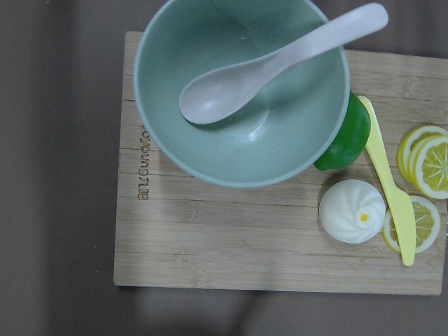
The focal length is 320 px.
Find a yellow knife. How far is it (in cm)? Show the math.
Pixel: (388, 190)
Edge pixels: (362, 96), (414, 254)
Size in the image = √((414 - 362)² + (254 - 96)²) = 166 px
Actual size ≈ 16.5 cm
Depth = focal length × actual size / size in the image = 320 × 16.5 / 166 = 31.8 cm
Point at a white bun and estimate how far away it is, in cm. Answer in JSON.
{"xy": [351, 211], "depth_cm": 28.5}
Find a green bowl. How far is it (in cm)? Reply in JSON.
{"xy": [280, 140], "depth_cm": 24.2}
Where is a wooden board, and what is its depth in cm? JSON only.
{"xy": [211, 239], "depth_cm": 30.9}
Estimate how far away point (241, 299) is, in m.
0.329
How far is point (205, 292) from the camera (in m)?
0.326
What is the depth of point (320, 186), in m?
0.314
